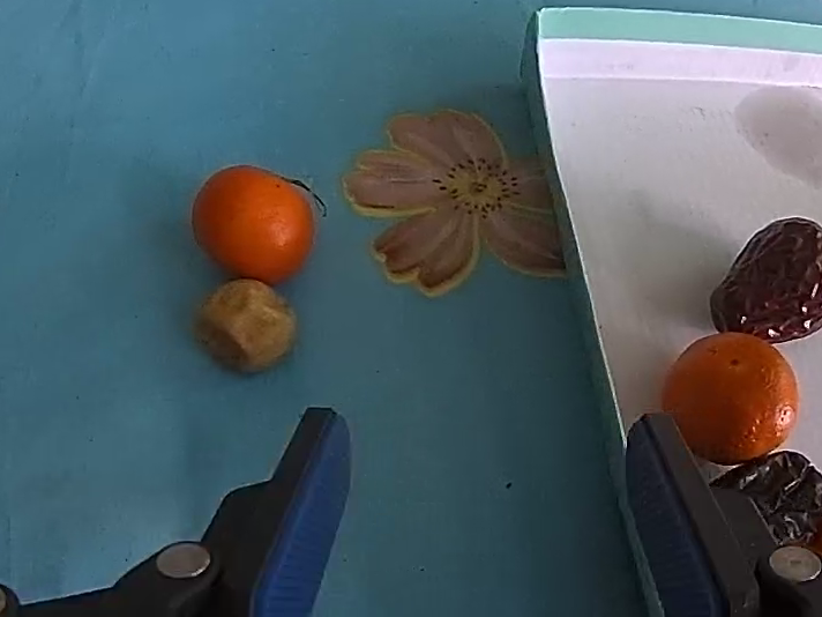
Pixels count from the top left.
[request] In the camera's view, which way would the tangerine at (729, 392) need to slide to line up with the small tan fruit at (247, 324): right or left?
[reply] left
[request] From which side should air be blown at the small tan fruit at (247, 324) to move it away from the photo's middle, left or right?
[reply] right
